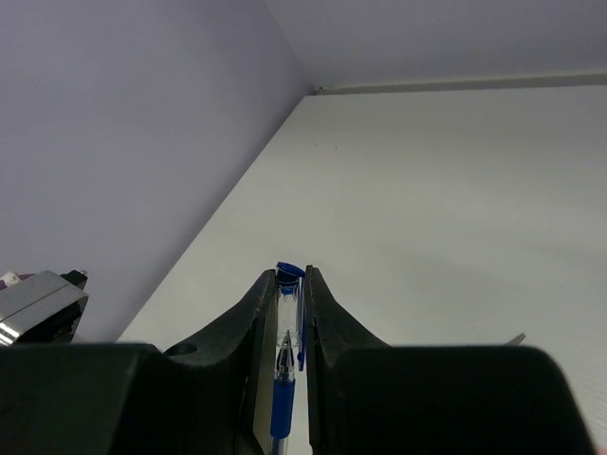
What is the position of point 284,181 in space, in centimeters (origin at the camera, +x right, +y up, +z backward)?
(-3.7, 8.5, -65.2)

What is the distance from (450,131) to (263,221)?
0.31 metres

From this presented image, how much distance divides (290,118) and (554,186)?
0.52 meters

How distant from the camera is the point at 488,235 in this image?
0.40 metres

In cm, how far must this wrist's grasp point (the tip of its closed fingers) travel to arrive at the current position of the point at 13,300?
11.4

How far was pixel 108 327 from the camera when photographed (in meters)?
0.64

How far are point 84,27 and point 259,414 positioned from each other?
0.62 metres

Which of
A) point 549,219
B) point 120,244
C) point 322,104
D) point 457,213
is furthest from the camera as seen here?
point 322,104

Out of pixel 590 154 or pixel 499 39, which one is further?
pixel 499 39

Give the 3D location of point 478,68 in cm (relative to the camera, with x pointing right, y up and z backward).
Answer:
(26.7, 24.9, -57.3)

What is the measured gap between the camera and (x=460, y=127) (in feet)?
1.69

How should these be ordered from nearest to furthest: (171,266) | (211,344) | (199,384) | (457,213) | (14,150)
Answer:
(199,384), (211,344), (457,213), (14,150), (171,266)

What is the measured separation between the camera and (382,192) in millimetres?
515

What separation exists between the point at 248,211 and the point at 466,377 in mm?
629

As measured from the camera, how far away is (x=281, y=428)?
0.17 meters

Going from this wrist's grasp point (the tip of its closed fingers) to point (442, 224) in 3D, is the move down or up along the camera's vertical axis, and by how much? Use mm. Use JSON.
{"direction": "up", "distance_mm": 26}

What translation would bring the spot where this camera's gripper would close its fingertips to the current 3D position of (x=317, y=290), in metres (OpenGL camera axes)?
(0.009, 0.000, 0.031)

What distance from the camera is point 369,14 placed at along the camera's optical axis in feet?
1.99

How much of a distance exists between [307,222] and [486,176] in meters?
0.25

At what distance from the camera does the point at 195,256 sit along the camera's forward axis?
2.135ft

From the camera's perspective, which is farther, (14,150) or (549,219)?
(14,150)

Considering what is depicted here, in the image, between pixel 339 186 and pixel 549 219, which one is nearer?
pixel 549 219

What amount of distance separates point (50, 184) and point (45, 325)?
47.2cm

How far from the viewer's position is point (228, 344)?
3.10 inches

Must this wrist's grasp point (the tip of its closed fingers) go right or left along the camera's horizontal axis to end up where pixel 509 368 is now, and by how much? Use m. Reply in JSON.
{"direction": "right", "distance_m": 0.023}

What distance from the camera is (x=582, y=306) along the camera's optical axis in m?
0.32

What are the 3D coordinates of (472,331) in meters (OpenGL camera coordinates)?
(0.157, -0.095, -0.349)
